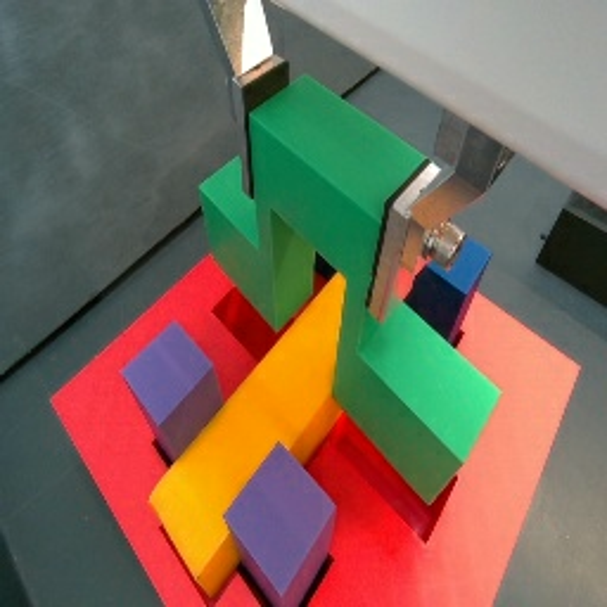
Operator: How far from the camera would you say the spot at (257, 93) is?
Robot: That's 14.1 centimetres.
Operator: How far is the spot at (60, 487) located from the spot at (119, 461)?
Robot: About 8.5 centimetres apart.
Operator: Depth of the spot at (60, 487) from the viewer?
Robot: Roughly 25.0 centimetres.
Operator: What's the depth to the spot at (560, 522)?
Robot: About 23.3 centimetres from the camera.
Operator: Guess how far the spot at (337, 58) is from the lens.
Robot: Roughly 47.4 centimetres.
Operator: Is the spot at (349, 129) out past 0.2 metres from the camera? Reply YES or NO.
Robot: NO.
